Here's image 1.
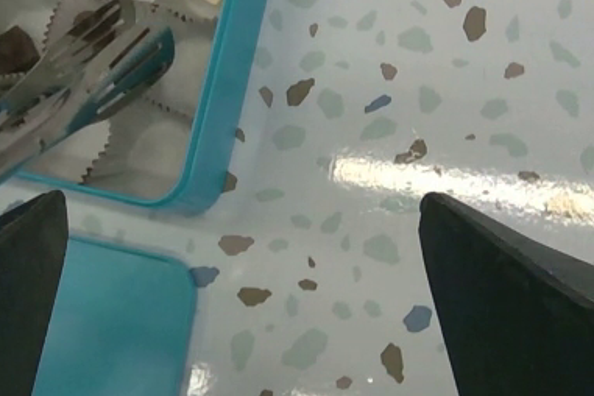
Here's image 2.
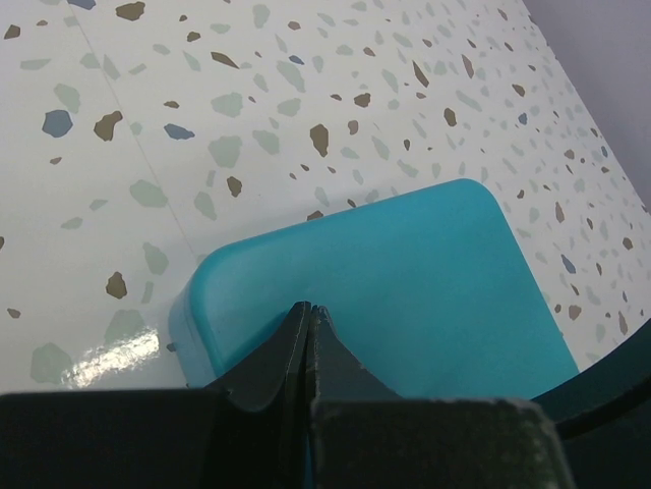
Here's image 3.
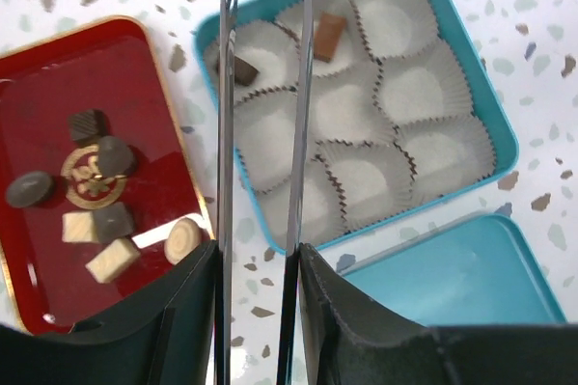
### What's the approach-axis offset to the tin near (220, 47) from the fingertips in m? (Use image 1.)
0.160

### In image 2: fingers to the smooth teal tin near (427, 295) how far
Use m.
0.057

